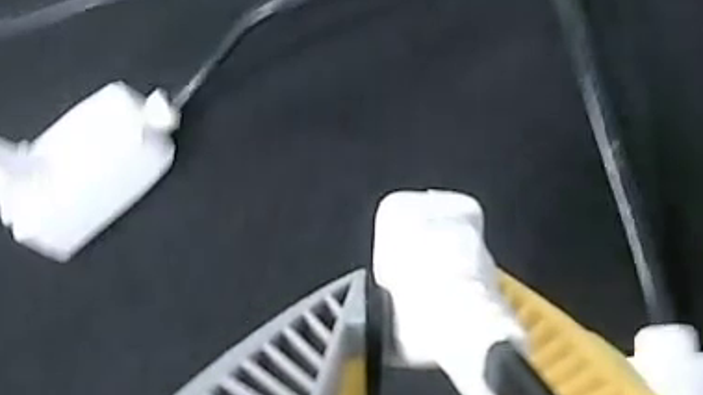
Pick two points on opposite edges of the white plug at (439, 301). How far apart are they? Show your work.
Real span ~ 1.6 cm
Endpoints: (393, 313), (500, 287)
Apparent span = sqrt((500 - 393)**2 + (313 - 287)**2) = 110 px
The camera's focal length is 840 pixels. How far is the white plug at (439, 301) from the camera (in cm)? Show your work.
Distance from the camera = focal length * real span / apparent span = 840 * 1.6 / 110 = 12.2 cm
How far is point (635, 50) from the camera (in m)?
0.215
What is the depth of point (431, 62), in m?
0.240
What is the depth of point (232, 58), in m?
0.275
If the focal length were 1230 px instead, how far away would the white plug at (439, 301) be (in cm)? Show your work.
Distance from the camera = focal length * real span / apparent span = 1230 * 1.6 / 110 = 17.9 cm
